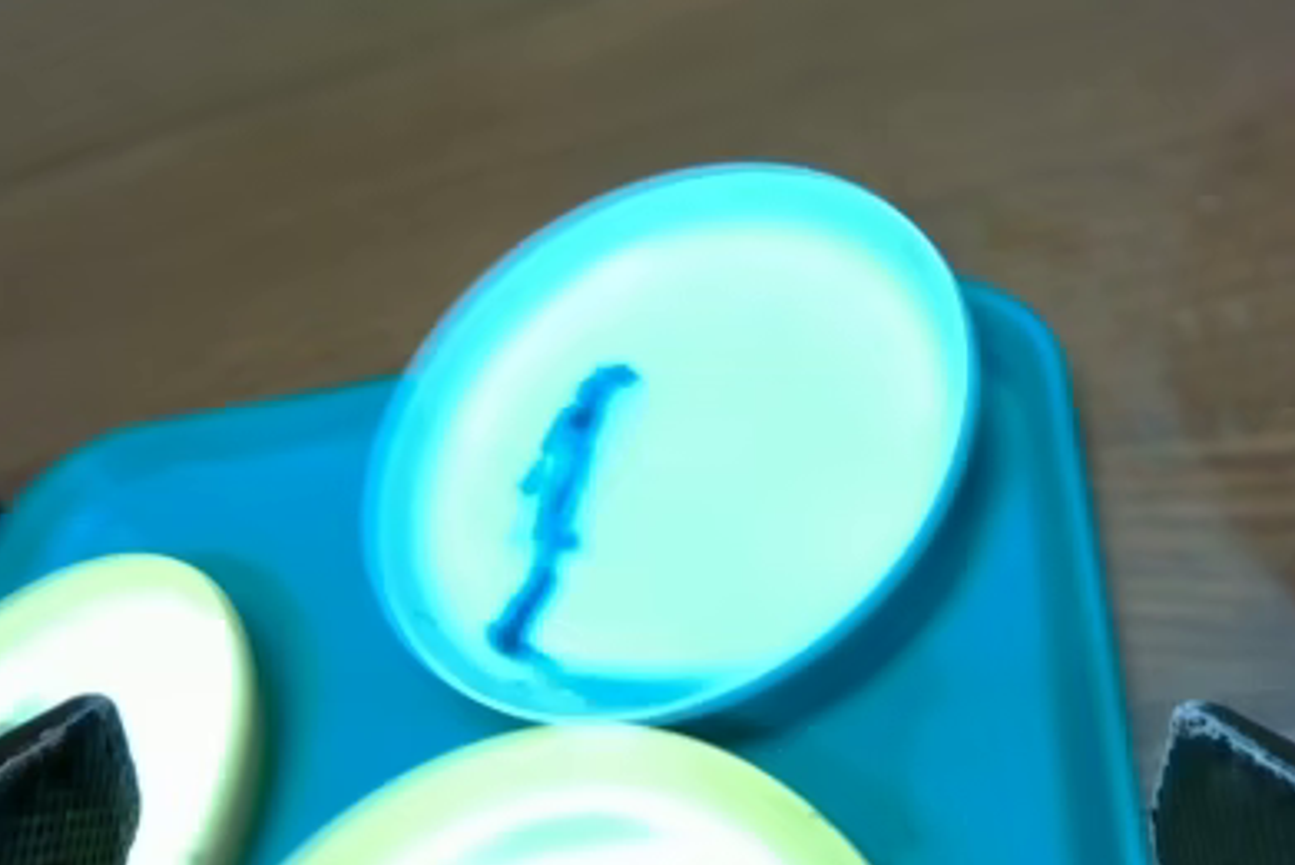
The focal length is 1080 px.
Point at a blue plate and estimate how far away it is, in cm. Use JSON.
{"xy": [683, 435], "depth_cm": 32.8}
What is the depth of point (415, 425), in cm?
35.4
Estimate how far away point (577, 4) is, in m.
0.617
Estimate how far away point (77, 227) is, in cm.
68.9
